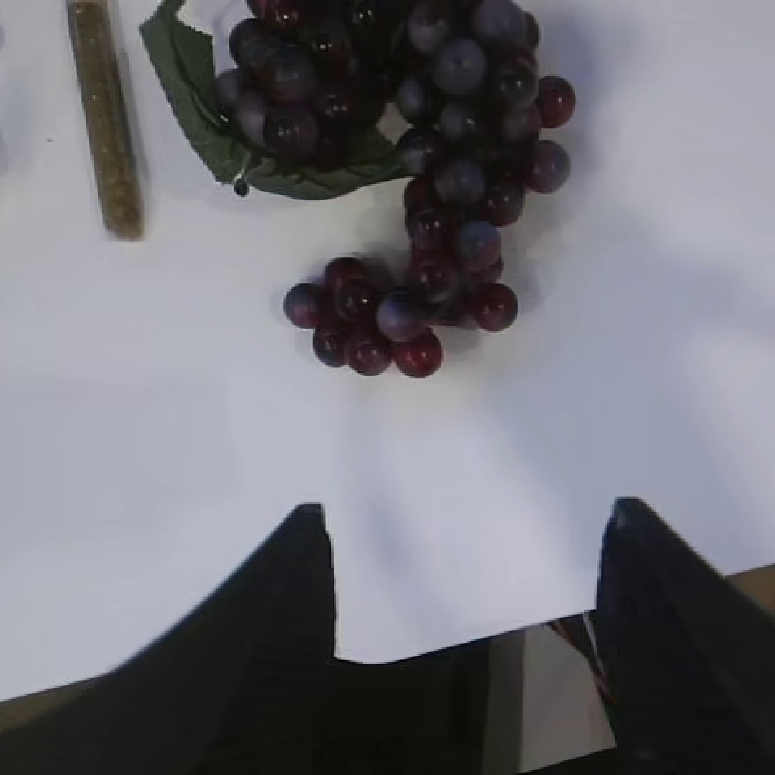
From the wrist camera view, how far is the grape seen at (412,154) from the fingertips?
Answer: 19.6 centimetres
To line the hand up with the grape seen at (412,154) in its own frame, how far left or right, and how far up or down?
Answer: left 1.4 centimetres, up 2.1 centimetres
